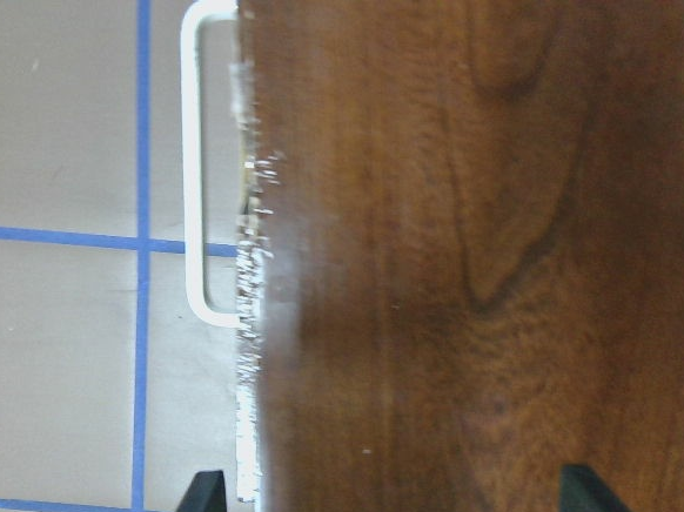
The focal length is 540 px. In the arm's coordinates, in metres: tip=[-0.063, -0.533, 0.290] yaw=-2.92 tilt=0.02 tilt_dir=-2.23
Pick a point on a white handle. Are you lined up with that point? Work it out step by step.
White handle: at (195, 253)
Where the gripper would land: (372, 394)
Gap right in the image ≈ -0.131 m
Gap up in the image ≈ 0.057 m
Image right, in the arm's axes = (cos(yaw), sin(yaw)) = (cos(-2.92), sin(-2.92)) = (-0.976, -0.220)
Image up, in the arm's axes = (-sin(yaw), cos(yaw)) = (0.220, -0.976)
Move = gap right × image right + gap up × image up = -0.131 × (-0.976, -0.220) + 0.057 × (0.220, -0.976) = (0.140, -0.027) m
Target = tip + move = (-0.063, -0.533) + (0.140, -0.027) = (0.077, -0.560) m
Length of the move = √(0.140² + (-0.027)²) = 0.143 m
Lined up (within 0.02 m)? 0.143 ≥ 0.02, so no
